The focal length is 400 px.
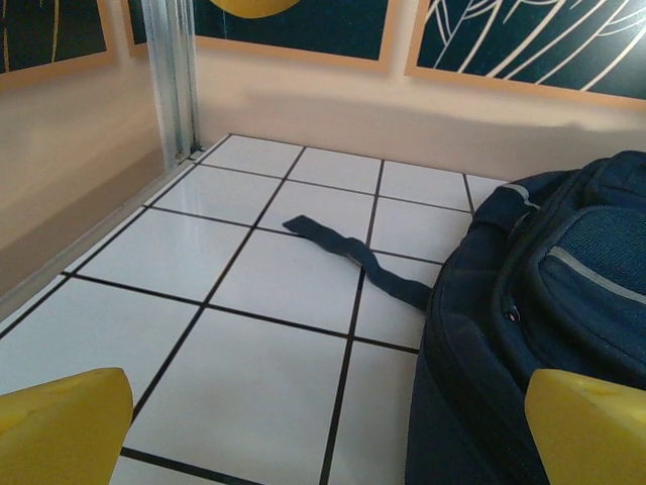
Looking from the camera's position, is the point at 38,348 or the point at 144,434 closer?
the point at 144,434

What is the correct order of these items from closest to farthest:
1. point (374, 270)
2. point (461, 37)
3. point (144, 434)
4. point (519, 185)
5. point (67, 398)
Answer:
point (67, 398), point (144, 434), point (374, 270), point (519, 185), point (461, 37)

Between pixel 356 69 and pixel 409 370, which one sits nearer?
pixel 409 370

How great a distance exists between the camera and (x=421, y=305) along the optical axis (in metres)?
0.28

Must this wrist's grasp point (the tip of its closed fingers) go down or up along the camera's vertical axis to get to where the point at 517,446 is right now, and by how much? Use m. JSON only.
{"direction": "down", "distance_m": 0.032}

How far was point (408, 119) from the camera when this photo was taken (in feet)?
1.54

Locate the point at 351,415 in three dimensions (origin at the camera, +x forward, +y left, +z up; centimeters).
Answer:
(21.1, -1.6, -9.0)

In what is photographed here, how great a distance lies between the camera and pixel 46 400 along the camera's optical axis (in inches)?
2.89

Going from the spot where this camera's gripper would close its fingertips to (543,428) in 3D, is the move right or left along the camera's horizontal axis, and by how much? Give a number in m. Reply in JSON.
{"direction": "right", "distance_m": 0.049}

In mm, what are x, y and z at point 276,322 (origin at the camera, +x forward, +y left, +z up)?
(260, 29, -51)

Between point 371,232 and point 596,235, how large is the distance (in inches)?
7.08

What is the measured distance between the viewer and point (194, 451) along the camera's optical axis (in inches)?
7.40

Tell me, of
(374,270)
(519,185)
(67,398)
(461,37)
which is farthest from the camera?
(461,37)

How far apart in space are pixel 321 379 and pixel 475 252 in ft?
0.46

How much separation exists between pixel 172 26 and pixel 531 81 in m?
0.40

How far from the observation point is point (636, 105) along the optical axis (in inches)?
16.31

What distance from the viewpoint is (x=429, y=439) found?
0.539ft

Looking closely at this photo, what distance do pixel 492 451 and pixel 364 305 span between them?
14.9 cm

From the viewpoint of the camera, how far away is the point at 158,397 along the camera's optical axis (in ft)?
0.68

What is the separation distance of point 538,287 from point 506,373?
0.05m

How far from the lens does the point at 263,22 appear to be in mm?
443

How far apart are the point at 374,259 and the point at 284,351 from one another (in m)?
0.11

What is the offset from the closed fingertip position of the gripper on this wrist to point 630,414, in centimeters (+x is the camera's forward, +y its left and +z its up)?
(-2.3, -5.4, 0.4)

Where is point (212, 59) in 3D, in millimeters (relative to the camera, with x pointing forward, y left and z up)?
(475, 130, 222)

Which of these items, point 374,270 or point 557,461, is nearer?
point 557,461

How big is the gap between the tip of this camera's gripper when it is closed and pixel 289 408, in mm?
130

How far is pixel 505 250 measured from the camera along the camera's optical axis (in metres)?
0.28
